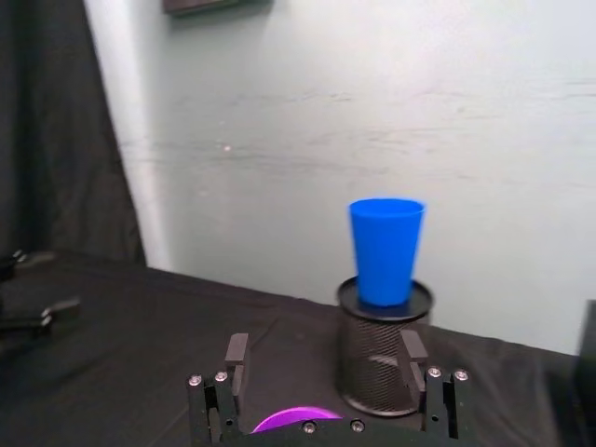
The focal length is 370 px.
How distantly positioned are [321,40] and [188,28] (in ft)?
1.068

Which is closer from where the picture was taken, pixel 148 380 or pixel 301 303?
pixel 148 380

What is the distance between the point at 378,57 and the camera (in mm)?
663

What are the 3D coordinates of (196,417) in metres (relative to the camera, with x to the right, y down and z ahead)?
(-0.034, 0.066, 0.124)

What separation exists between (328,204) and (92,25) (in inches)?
26.52

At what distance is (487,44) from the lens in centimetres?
58.7

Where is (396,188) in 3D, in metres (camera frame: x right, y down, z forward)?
(0.193, -0.069, 0.717)

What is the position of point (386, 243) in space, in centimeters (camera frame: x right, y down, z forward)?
(6.9, 1.5, 28.7)

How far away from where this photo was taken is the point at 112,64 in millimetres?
890

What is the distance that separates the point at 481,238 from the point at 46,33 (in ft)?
3.167

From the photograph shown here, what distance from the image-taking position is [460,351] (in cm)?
39.6

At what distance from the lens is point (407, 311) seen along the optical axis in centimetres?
29.8

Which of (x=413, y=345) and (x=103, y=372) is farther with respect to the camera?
(x=103, y=372)

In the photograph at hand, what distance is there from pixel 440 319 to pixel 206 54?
766 millimetres

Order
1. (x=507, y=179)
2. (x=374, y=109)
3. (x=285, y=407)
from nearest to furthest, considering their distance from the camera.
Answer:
(x=285, y=407) < (x=507, y=179) < (x=374, y=109)

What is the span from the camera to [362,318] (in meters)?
0.296

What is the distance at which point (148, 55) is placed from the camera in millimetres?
884

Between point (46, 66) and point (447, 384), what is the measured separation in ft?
3.095

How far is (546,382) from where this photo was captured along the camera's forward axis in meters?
0.347

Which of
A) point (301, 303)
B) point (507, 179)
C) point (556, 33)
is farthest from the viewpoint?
point (507, 179)

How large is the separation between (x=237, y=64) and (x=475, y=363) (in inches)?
28.14

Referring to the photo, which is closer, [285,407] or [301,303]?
[285,407]

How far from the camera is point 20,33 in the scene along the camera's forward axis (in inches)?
28.38
